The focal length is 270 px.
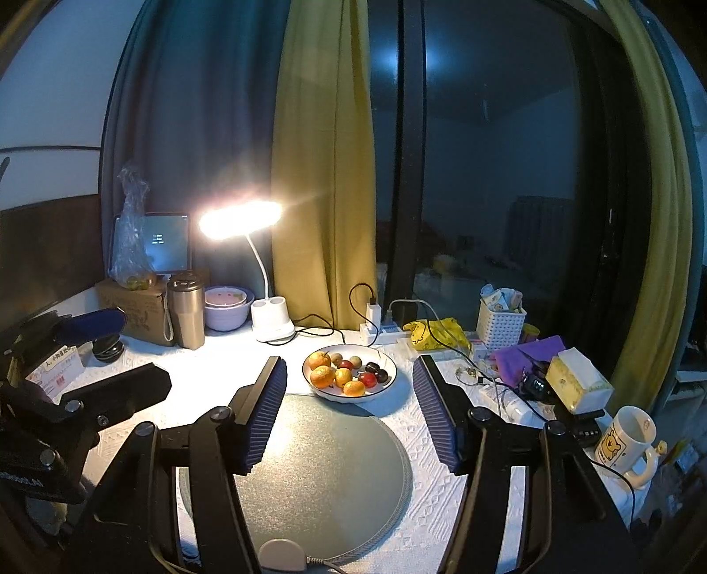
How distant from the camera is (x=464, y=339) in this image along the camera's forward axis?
57.1 cm

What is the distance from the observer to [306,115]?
48.1cm

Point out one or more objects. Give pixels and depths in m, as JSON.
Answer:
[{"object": "white bowl", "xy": [341, 396], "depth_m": 0.414}]

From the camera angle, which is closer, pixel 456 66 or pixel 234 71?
pixel 234 71

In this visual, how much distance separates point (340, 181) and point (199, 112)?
440 millimetres

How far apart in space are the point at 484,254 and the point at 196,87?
0.943 m

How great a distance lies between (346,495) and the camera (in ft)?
0.863

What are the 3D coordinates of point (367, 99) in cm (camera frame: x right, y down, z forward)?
(3.6, -37.7, 44.5)

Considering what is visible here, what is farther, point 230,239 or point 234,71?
point 230,239

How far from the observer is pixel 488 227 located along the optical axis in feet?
2.288

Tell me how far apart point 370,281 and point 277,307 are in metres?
0.235

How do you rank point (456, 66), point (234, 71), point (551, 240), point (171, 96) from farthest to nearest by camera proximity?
point (551, 240) → point (456, 66) → point (171, 96) → point (234, 71)

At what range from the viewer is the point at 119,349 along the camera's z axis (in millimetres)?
440

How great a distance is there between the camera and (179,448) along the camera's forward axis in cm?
6.0

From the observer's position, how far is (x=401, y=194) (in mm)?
653

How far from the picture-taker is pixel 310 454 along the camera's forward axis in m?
0.324

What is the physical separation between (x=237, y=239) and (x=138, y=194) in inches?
12.41

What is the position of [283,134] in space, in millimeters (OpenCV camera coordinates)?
(-146, -340, 516)
